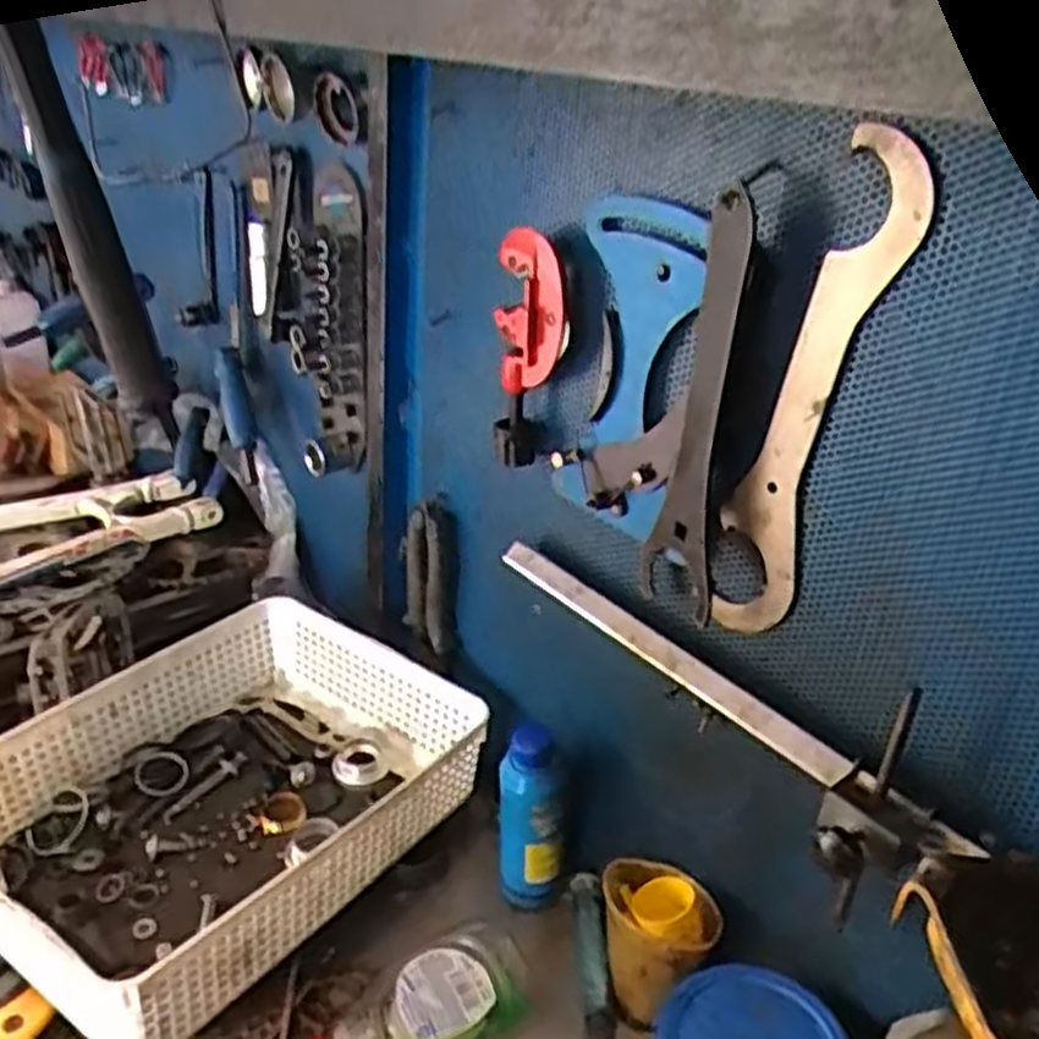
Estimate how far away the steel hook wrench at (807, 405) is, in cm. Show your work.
Edge pixels: (906, 133), (730, 630)
Physical span parallel to the image plane: about 26.8 cm
Apparent span = sqrt((906 - 730)^2 + (630 - 133)^2) = 527 px
Focal length: about 980 px
Distance from the camera = focal length * physical span / apparent span = 980 * 26.8 / 527 = 49.8 cm
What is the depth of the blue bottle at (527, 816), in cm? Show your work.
Edge pixels: (530, 722), (530, 909)
Physical span parallel to the image plane: about 13.6 cm
Apparent span = 909 - 722 = 187 px
Distance from the camera = focal length * physical span / apparent span = 980 * 13.6 / 187 = 71.3 cm
